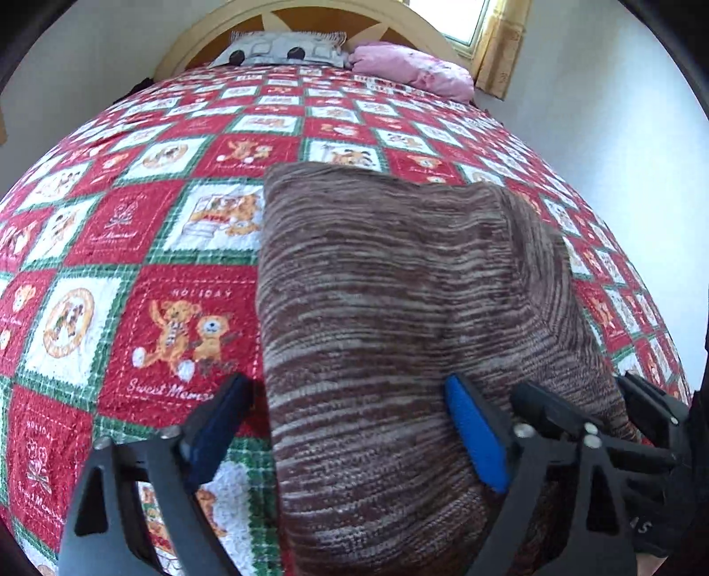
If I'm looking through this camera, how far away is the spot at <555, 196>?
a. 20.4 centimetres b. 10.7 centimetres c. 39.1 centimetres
c. 39.1 centimetres
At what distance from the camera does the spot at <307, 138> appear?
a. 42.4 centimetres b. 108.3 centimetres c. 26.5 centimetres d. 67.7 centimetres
c. 26.5 centimetres
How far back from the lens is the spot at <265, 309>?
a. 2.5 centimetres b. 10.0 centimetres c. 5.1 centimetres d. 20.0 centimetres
b. 10.0 centimetres
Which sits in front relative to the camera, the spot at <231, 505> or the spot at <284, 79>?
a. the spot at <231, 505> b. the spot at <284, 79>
a. the spot at <231, 505>
